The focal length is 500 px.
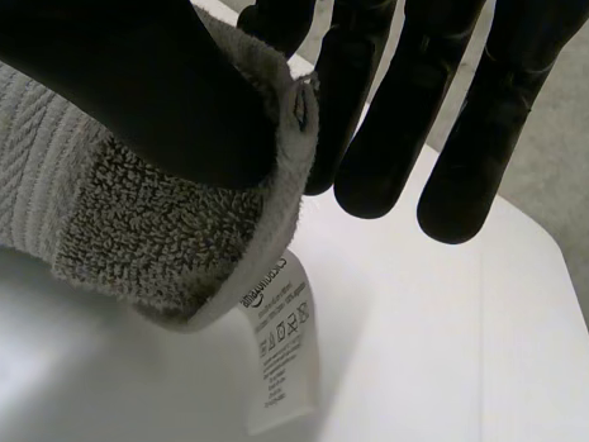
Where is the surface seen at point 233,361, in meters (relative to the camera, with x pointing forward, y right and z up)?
(0.211, -0.026, -0.060)

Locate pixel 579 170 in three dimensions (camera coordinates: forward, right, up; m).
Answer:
(0.638, 0.366, 0.065)

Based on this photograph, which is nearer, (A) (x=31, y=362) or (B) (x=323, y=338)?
(A) (x=31, y=362)

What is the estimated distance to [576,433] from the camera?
323mm

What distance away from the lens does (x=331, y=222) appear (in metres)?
0.357

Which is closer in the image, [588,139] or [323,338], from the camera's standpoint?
[323,338]

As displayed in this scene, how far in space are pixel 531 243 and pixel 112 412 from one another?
0.541m

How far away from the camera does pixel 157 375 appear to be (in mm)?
187

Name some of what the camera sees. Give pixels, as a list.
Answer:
- white care label (280, 353)

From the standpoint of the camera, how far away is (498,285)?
432 millimetres

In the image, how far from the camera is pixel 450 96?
651 millimetres

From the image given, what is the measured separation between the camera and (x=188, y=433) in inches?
6.90

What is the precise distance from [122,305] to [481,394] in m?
0.214

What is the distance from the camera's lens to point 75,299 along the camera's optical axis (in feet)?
0.634

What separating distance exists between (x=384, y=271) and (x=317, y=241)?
0.054 meters

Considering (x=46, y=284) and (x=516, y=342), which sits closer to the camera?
(x=46, y=284)

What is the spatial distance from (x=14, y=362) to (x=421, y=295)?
0.832 ft

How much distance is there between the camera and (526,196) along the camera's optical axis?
672 millimetres
